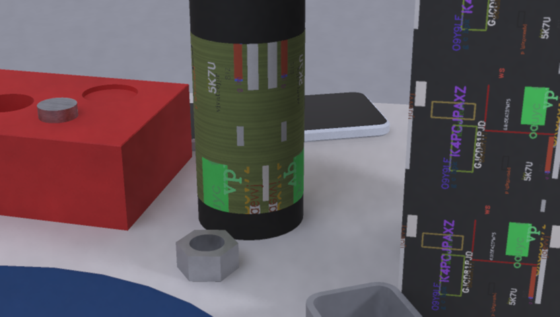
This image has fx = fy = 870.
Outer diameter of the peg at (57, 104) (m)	0.02
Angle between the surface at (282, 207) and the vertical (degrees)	2
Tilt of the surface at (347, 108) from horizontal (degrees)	0
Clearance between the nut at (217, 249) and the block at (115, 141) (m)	0.04
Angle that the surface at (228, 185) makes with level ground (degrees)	90
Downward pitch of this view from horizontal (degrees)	23
